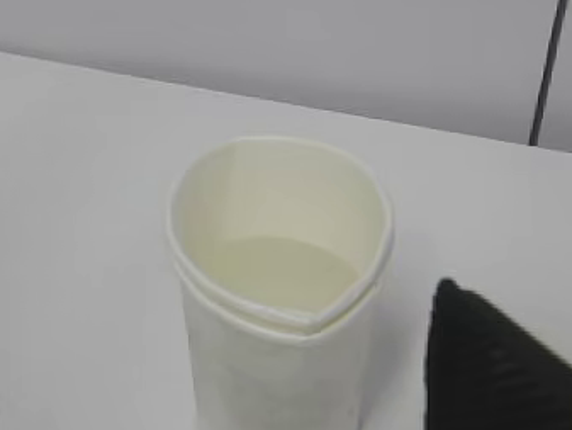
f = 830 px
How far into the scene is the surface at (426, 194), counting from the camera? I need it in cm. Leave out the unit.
38.9
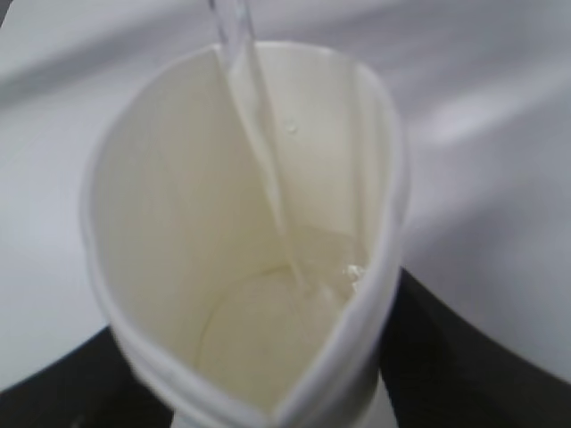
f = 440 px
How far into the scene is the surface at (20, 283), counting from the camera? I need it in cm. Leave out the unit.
24.0
